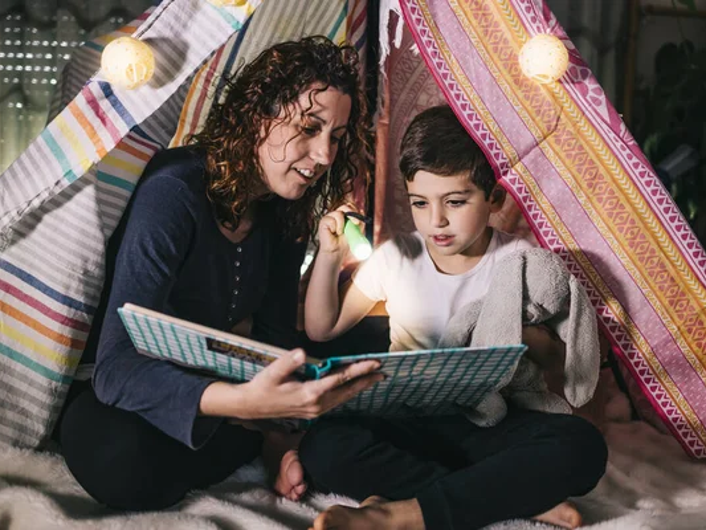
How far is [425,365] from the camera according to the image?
38.9 inches

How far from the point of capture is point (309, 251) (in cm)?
222

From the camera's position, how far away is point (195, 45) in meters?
1.16

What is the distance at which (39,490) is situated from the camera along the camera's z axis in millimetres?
1142

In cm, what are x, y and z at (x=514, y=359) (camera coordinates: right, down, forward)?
(20, 12, 103)

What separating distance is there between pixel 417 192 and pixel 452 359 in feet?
1.24

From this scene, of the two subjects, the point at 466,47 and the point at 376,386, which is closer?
the point at 376,386

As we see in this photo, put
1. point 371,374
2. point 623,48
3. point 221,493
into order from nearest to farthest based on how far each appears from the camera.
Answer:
point 371,374
point 221,493
point 623,48

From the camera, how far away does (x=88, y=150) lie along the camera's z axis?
1177 millimetres

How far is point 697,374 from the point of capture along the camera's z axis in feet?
4.42

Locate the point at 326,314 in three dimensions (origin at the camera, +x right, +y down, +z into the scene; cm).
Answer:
(-4, 8, 134)

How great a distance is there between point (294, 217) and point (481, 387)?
1.39 ft

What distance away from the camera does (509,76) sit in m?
1.29

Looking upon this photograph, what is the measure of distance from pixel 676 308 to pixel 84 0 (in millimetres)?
2269

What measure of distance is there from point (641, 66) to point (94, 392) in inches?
99.5

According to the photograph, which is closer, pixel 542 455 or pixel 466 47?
pixel 542 455

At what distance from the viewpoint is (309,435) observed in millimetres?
1191

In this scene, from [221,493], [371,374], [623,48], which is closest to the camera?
[371,374]

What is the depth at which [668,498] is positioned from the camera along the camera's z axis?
1257mm

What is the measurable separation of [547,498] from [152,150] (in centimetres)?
79

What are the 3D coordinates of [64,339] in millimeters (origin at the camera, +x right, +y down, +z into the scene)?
(-441, 114, 1251)

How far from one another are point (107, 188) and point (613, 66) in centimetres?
224

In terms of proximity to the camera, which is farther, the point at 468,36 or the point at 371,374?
the point at 468,36
